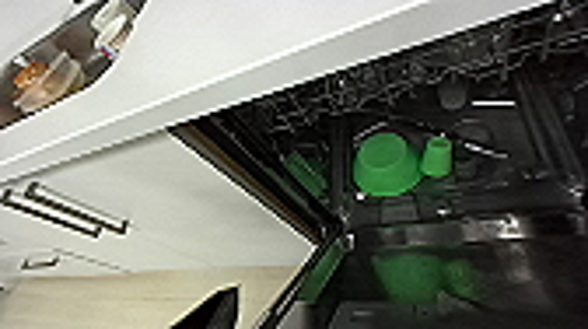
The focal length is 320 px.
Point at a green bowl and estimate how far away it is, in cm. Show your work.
Location: (386, 173)
Endpoints: (355, 164), (418, 164)
Apparent span = 418 - 355 = 63 px
Real span: about 17.5 cm
Distance from the camera = focal length * real span / apparent span = 320 * 17.5 / 63 = 88.9 cm
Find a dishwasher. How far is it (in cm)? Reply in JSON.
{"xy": [411, 155], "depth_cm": 89.9}
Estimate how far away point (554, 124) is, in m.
0.655
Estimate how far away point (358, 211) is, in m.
0.927
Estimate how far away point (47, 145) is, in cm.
47.5
